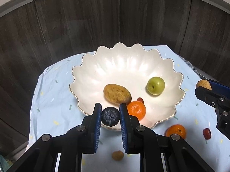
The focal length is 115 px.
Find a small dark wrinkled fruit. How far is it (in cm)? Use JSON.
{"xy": [110, 116], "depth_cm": 10.3}
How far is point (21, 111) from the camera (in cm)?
42.1
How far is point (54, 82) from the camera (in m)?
0.341
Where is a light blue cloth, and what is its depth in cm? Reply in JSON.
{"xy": [51, 100], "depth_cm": 29.3}
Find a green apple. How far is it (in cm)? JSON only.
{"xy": [156, 85], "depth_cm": 26.9}
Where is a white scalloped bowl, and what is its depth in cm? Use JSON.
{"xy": [93, 70], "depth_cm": 33.9}
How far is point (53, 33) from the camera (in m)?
0.400
